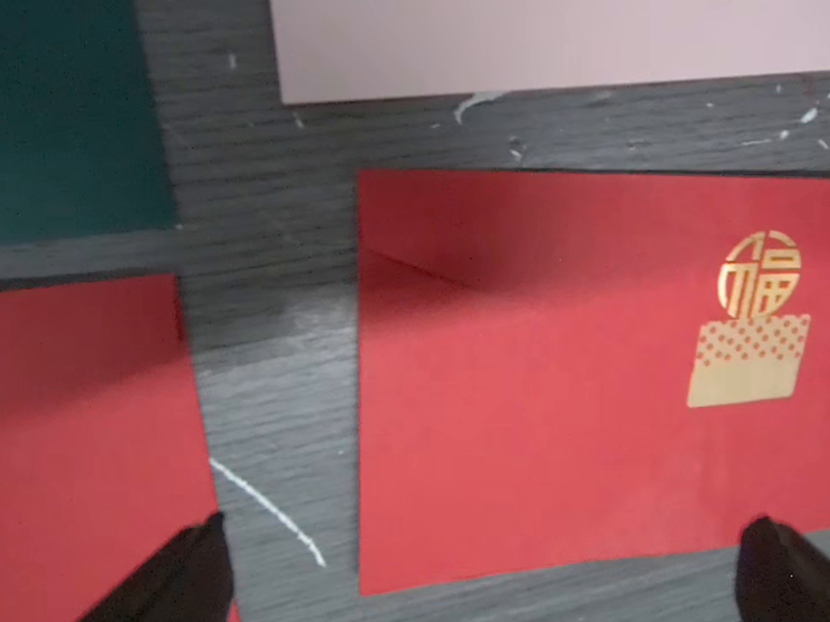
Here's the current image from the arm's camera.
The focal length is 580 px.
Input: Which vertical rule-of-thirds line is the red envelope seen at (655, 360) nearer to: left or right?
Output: Right.
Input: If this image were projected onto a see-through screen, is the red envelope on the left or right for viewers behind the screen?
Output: Left.
